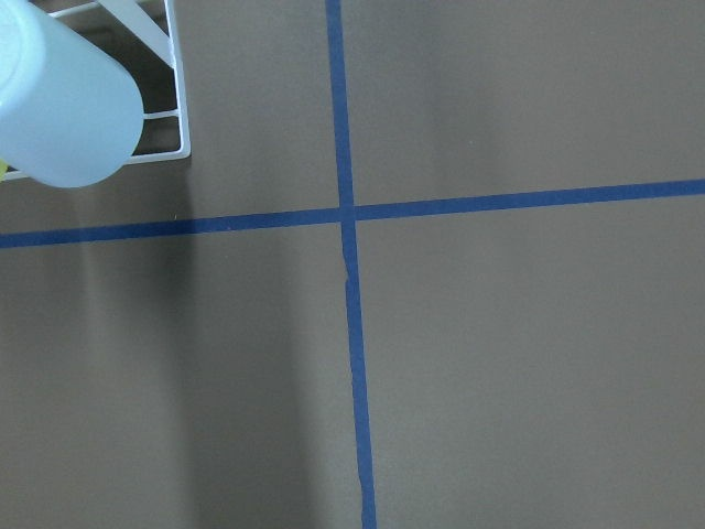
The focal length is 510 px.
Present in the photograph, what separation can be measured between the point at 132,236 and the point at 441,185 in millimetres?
212

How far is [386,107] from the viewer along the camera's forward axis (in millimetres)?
342

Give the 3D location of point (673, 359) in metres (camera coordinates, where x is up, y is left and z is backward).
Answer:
(-0.065, -0.213, -0.339)

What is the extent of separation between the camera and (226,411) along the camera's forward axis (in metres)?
0.348

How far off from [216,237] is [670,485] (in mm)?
349

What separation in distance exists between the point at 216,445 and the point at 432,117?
0.267 m

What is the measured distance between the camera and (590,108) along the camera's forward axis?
1.108 feet

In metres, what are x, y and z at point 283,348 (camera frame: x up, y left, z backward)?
(-0.059, 0.048, -0.347)

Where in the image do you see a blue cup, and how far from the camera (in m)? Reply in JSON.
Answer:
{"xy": [65, 109], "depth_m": 0.212}

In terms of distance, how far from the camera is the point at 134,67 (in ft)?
1.127

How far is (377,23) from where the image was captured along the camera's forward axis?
341 millimetres

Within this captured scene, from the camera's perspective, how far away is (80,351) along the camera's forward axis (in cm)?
35.1

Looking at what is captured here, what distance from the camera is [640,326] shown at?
339mm

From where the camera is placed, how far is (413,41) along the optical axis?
0.340 meters

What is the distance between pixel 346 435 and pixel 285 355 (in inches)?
2.69
